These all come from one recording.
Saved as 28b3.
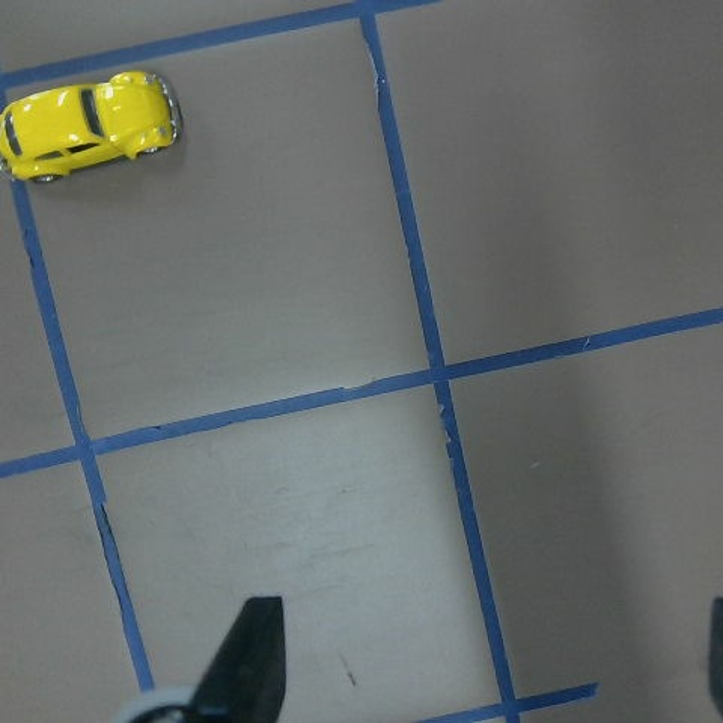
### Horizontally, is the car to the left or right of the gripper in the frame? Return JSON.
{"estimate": "left"}

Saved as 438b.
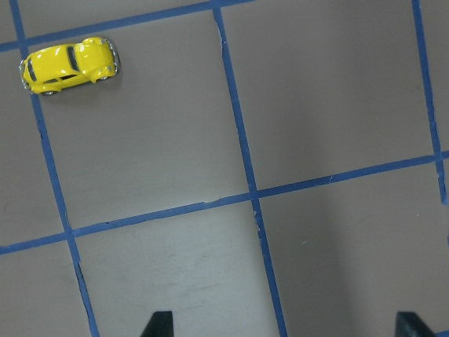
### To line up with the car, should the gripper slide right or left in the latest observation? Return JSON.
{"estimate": "left"}

